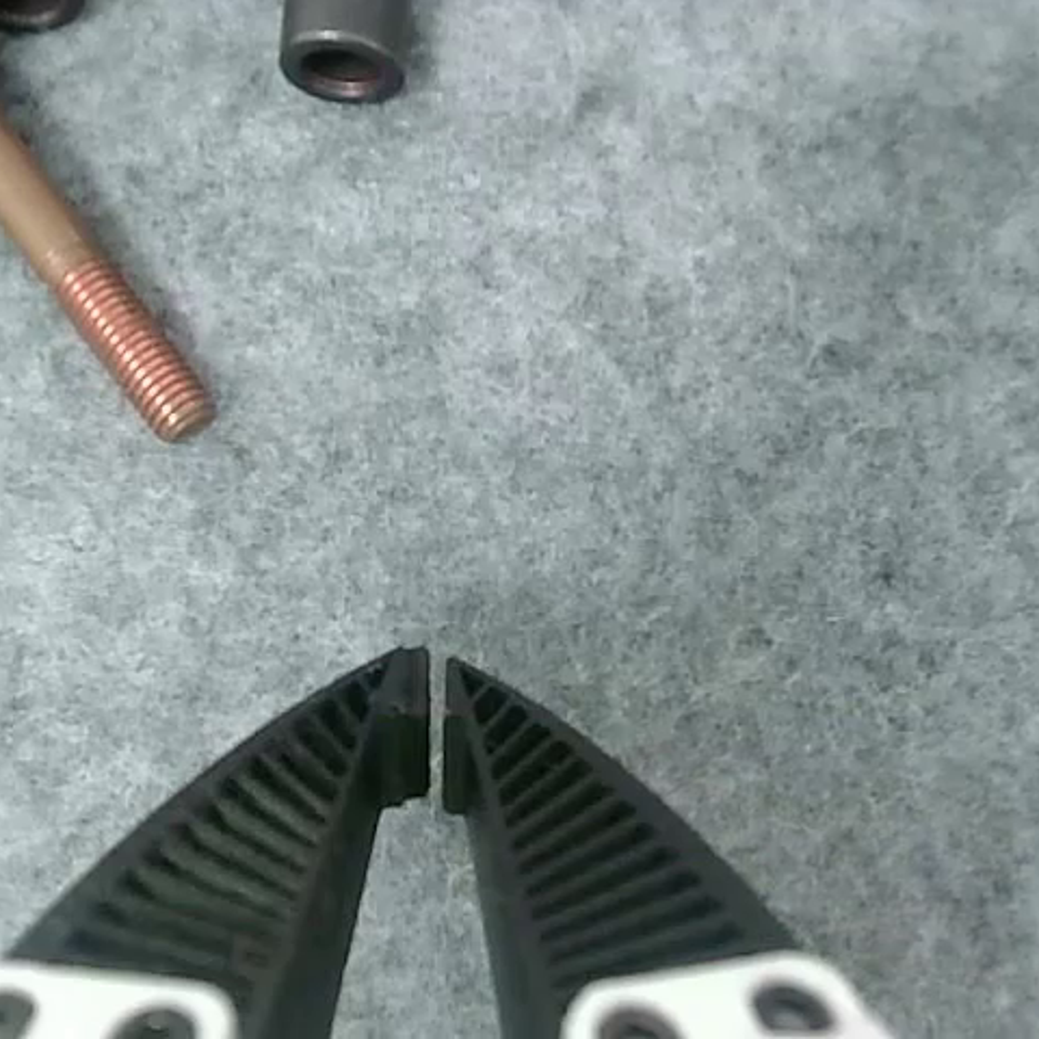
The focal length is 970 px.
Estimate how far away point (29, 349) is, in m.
0.145
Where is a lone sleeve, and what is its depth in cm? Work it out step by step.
Pixel: (345, 44)
Edges: (280, 51), (395, 51)
Apparent size = 395 - 280 = 115 px
Real size ≈ 1.6 cm
Depth = focal length × real size / apparent size = 970 × 1.6 / 115 = 13.5 cm
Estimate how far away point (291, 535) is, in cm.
14.2
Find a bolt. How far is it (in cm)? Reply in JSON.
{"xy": [24, 219], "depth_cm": 13.7}
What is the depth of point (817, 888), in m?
0.136
